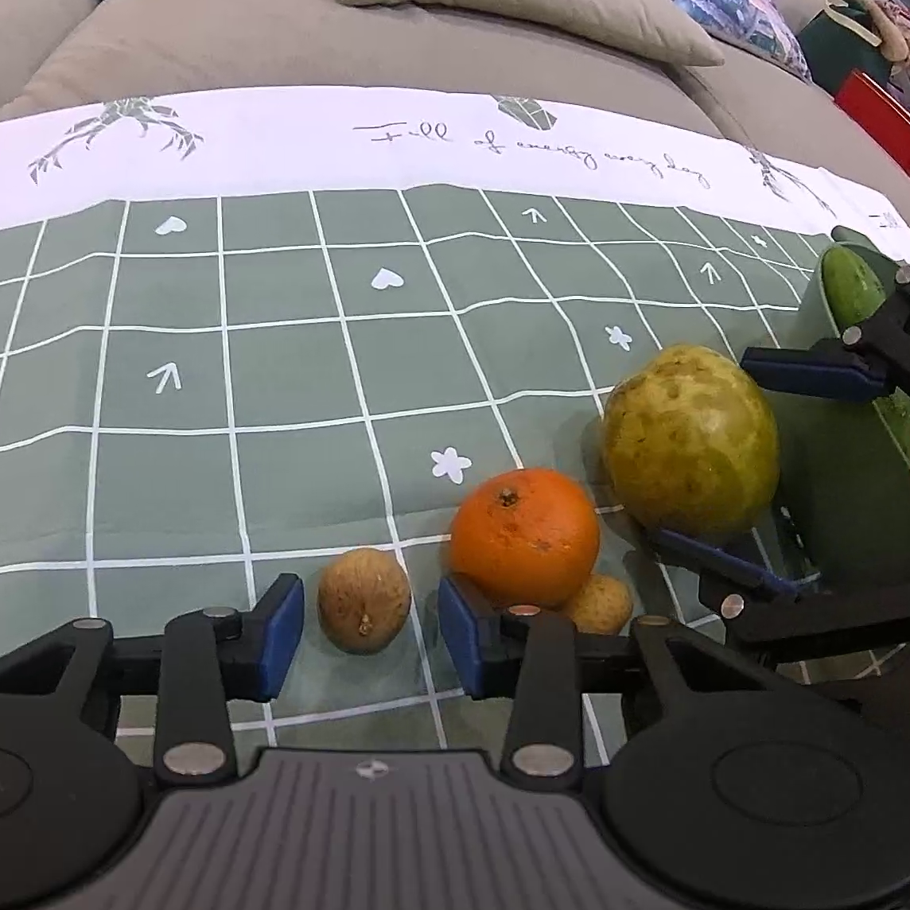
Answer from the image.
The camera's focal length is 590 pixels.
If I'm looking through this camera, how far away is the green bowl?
6.2 in.

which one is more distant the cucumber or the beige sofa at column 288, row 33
The beige sofa.

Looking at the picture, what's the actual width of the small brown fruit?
1.0 in.

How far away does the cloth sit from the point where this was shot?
8.0 in.

